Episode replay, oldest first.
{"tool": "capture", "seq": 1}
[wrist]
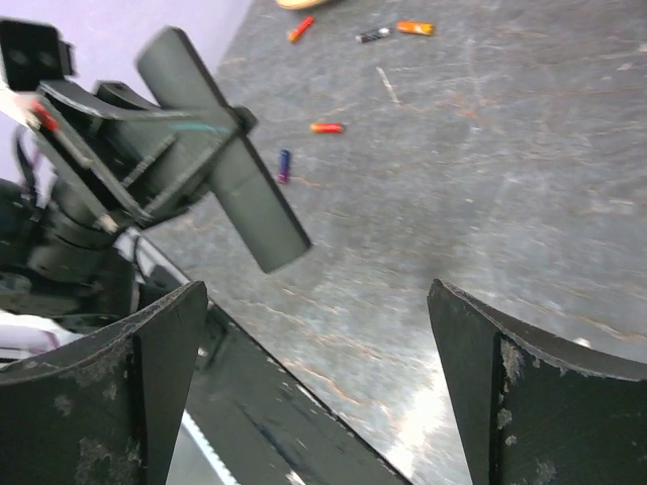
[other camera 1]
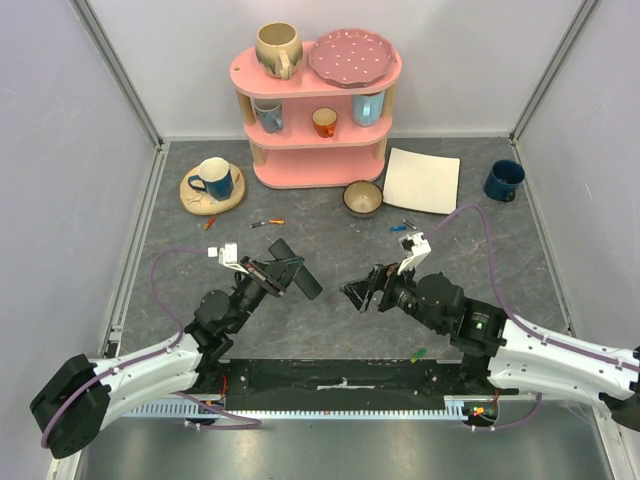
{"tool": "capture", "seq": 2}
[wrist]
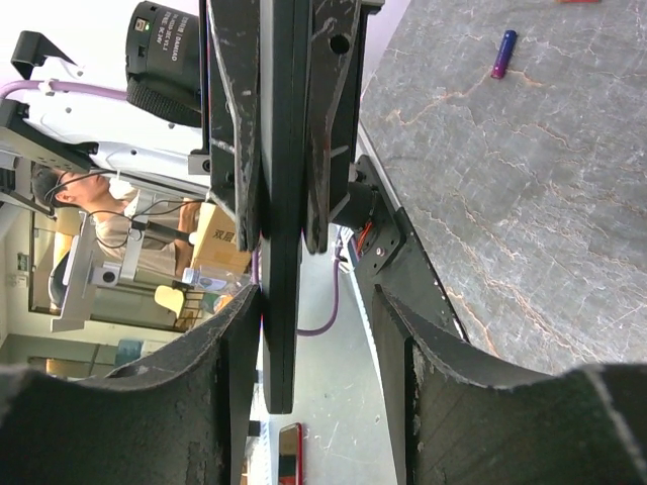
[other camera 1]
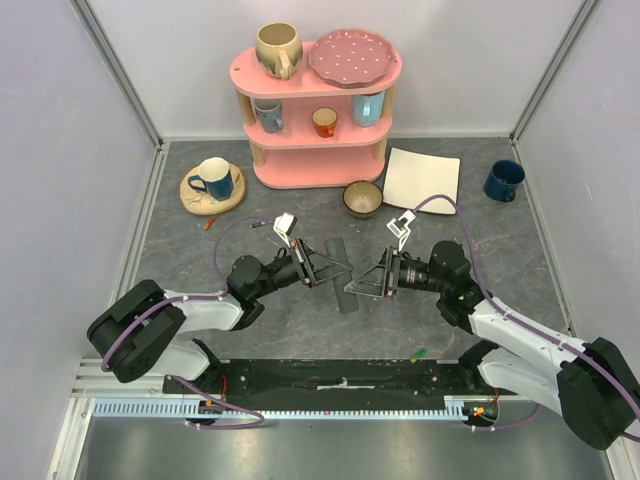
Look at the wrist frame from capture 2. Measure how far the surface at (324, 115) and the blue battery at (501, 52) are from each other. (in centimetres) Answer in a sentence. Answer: It's about 32.3 centimetres.
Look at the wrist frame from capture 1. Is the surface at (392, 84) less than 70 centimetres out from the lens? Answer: yes
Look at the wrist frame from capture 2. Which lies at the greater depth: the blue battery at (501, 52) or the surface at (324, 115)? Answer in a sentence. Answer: That's the blue battery at (501, 52).
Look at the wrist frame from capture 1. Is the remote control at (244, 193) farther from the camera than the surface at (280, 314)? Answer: no
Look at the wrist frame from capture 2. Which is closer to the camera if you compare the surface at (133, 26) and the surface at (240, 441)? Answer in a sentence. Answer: It's the surface at (240, 441).
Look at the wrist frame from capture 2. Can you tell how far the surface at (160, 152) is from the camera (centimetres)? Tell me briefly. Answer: Around 40.9 centimetres.
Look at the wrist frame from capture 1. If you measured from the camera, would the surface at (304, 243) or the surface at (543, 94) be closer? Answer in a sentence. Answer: The nearer one is the surface at (304, 243).
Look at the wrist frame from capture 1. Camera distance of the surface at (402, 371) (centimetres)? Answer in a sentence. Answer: I'd estimate 32.3 centimetres.
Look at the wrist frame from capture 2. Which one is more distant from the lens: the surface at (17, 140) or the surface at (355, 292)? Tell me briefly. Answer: The surface at (355, 292).
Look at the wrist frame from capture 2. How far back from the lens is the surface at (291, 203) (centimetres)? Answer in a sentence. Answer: The depth is 11.2 centimetres.
